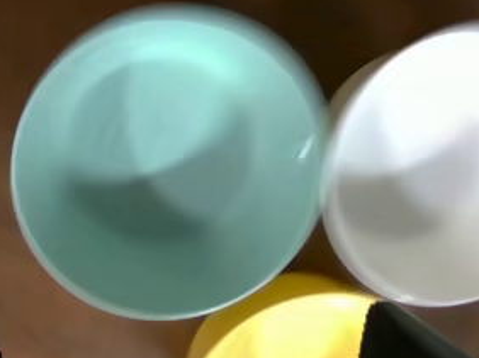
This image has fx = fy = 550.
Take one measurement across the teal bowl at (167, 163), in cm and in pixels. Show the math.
Physical size ≈ 12.0 cm
Edges: (14, 150), (319, 173)
Size in the image = √((319 - 14)² + (173 - 150)²) = 306 px
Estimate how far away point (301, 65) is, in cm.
26.2
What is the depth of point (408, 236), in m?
0.287
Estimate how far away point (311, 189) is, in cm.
21.6
